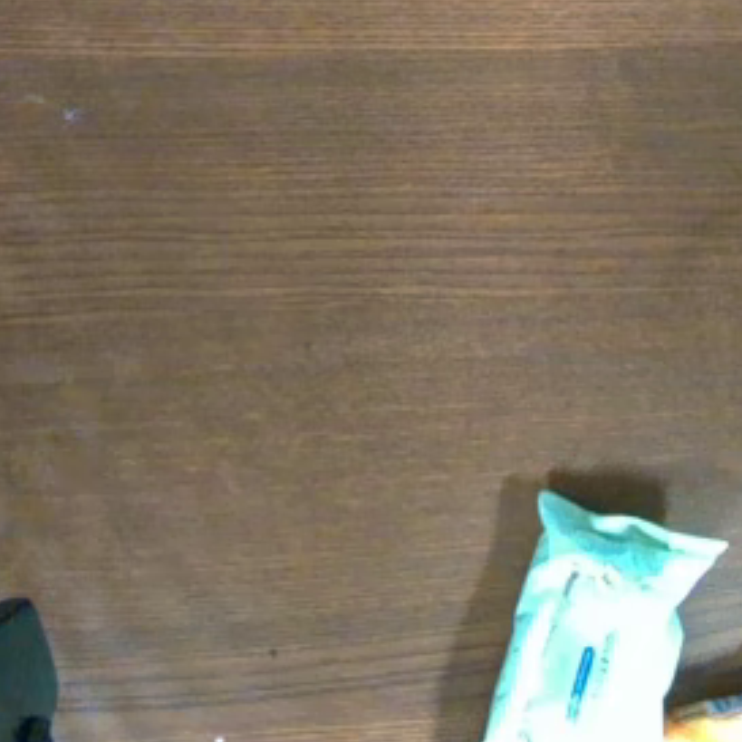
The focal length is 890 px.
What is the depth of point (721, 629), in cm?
38.4
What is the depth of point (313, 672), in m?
0.369
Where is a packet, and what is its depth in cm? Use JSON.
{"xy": [577, 713], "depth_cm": 34.7}
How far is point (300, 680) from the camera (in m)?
0.368
